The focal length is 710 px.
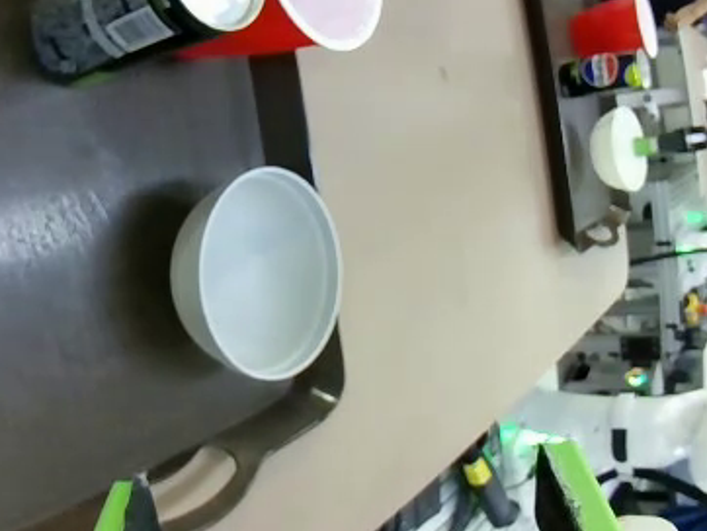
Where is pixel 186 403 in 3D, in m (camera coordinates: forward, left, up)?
(0.408, 0.098, -0.083)

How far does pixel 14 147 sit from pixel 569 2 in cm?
83.0

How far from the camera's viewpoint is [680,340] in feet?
9.734

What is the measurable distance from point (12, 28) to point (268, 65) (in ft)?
0.565

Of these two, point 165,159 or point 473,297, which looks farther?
point 473,297

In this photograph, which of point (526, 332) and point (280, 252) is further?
point (526, 332)

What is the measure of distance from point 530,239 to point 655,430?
387 mm

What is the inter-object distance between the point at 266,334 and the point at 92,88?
17.5cm

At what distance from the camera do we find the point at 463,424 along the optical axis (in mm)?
665

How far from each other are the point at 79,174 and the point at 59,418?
12.9 centimetres

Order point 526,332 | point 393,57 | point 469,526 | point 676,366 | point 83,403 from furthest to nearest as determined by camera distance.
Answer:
point 676,366 → point 469,526 → point 526,332 → point 393,57 → point 83,403

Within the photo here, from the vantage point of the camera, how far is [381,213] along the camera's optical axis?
22.77 inches

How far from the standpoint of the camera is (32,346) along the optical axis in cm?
32.7

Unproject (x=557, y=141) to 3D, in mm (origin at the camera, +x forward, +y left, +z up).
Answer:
(873, -263, 155)

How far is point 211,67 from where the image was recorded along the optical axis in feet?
1.381

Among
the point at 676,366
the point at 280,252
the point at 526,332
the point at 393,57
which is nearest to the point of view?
the point at 280,252

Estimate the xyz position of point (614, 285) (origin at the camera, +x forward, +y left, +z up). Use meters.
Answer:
(1.067, -0.411, -0.037)

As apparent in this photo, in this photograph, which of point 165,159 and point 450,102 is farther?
point 450,102

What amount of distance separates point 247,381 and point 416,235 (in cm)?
23.6

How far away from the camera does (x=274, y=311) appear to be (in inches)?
16.91

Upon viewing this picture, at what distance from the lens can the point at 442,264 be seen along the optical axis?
650 millimetres

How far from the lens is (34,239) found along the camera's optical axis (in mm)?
328

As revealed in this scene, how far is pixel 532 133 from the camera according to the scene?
2.789 ft
